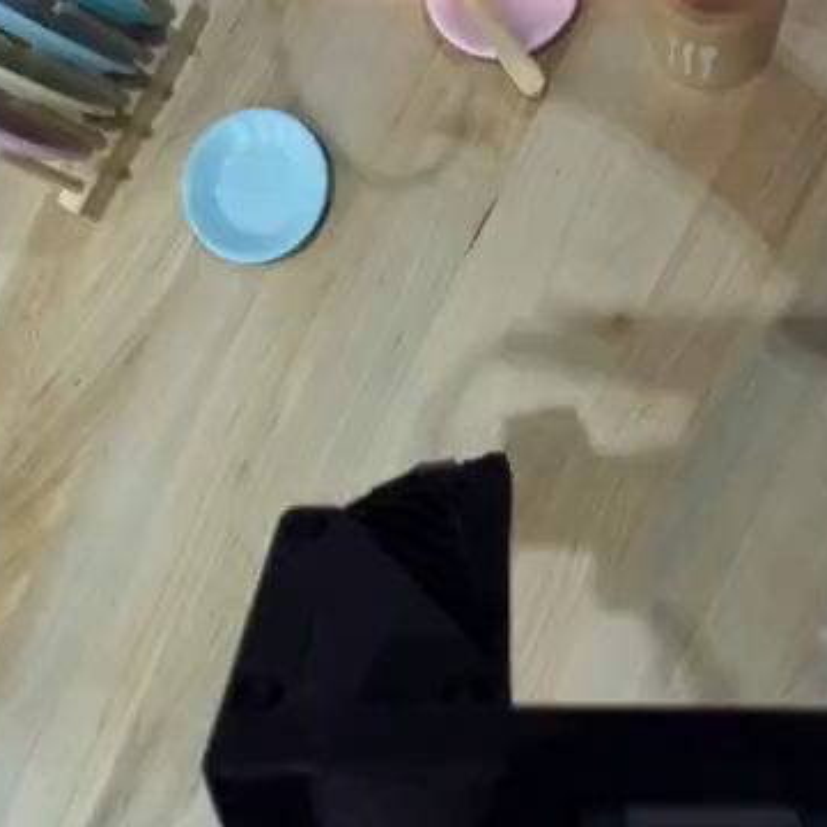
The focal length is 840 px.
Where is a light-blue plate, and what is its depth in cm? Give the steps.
Pixel: (256, 173)
Opposite edges: (256, 109), (256, 263)
Size in pixels = 263 - 109 = 154 px
Real size: about 7.9 cm
Depth = focal length * real size / size in pixels = 840 * 7.9 / 154 = 43.1 cm
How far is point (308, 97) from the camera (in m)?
0.433
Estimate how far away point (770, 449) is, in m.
0.390
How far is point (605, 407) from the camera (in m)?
0.403
